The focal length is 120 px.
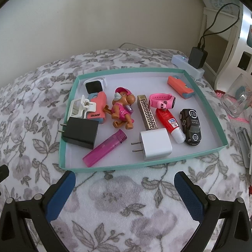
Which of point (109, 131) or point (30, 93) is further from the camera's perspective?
point (30, 93)

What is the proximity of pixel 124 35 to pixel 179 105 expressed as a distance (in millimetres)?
401

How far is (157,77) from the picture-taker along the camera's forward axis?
294mm

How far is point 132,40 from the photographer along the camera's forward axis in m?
0.425

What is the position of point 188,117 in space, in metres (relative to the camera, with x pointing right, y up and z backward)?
(0.111, 0.018, -0.191)

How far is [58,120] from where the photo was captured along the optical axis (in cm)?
23.2

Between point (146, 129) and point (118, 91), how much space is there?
0.086m

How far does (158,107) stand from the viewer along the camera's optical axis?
201 mm

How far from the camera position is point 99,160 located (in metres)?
0.182

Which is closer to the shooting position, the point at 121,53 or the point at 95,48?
the point at 121,53

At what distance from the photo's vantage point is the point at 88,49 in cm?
44.0

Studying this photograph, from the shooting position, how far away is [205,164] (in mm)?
171

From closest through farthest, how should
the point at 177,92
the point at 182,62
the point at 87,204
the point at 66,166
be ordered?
the point at 87,204 < the point at 66,166 < the point at 177,92 < the point at 182,62

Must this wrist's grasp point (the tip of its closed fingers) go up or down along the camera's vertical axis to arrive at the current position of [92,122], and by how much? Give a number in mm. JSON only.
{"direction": "up", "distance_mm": 53}

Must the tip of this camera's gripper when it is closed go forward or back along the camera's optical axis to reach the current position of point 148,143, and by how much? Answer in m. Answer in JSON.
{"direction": "forward", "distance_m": 0.040}

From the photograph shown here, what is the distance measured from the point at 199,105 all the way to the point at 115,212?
27.6cm

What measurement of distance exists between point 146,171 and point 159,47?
53.2 cm

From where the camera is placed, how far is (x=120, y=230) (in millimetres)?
121

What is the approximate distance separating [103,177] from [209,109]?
0.248m

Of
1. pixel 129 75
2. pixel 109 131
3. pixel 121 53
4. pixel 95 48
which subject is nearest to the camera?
pixel 109 131

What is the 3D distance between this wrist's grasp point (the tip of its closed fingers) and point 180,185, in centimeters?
6.3

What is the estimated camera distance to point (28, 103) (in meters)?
0.277

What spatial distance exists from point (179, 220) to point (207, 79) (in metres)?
0.499

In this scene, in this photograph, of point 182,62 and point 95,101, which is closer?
point 95,101

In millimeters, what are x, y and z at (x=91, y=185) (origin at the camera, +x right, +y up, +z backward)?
(-53, -91, -161)

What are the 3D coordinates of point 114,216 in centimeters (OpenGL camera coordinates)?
(-1.7, -12.9, -13.4)

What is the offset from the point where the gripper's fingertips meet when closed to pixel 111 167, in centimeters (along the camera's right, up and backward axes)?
(-1.8, -0.6, -2.4)
